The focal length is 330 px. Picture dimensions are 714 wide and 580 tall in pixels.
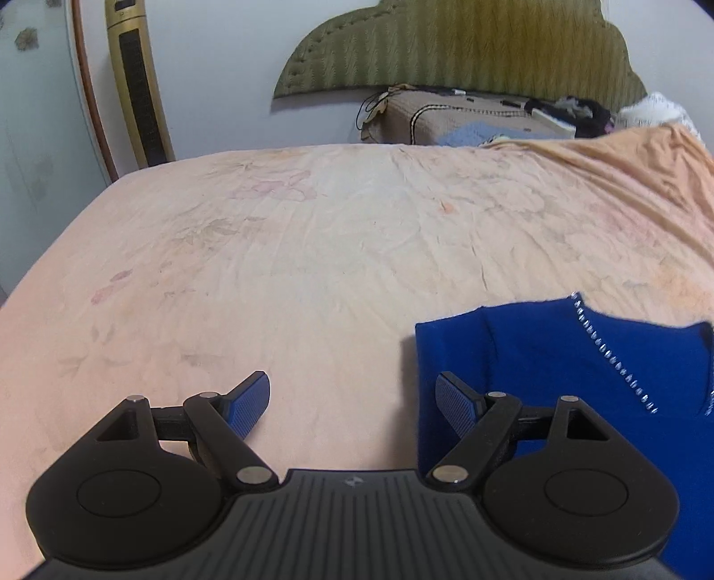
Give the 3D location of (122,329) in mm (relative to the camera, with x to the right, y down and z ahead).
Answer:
(-189, 27, 226)

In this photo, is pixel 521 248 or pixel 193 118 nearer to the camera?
pixel 521 248

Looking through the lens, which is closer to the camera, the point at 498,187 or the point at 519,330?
the point at 519,330

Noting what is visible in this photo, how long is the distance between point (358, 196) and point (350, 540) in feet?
1.141

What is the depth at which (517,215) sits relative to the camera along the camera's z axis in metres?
0.330

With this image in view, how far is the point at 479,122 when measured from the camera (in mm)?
716

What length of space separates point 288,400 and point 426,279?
141 millimetres

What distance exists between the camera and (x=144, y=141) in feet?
2.660

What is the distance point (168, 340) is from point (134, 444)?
17.9 cm

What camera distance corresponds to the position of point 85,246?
0.322 m

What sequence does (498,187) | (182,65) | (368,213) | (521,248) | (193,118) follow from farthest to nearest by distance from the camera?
1. (193,118)
2. (182,65)
3. (498,187)
4. (368,213)
5. (521,248)

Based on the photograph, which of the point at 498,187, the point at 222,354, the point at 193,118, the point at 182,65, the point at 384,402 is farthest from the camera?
the point at 193,118

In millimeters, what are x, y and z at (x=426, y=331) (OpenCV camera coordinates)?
(48, 22, 213)

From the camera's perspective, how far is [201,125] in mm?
1035

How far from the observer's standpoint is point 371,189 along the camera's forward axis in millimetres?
370

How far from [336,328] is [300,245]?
10.3cm

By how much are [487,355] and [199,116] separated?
125.6 cm

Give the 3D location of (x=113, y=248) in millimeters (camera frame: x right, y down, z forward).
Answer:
(-278, -56, 311)

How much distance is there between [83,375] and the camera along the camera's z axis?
192 mm

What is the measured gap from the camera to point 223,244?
302mm

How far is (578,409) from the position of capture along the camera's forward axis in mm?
81

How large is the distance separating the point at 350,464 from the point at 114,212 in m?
0.457

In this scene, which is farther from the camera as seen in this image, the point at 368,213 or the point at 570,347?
the point at 368,213
